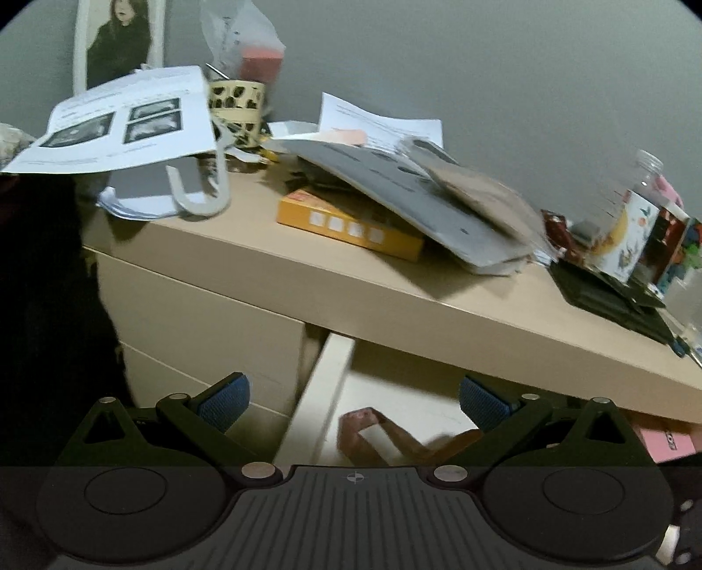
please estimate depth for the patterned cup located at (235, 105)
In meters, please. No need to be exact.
Approximately 0.38m.
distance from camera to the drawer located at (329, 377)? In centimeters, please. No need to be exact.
The drawer located at (329, 377) sits about 20cm away.
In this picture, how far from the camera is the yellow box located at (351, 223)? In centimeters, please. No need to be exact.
About 24cm.
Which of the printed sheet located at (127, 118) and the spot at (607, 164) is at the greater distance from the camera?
The spot at (607, 164) is further.
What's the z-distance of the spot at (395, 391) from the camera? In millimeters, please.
314mm or so.
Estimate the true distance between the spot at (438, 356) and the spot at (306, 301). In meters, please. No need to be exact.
I get 0.10m.
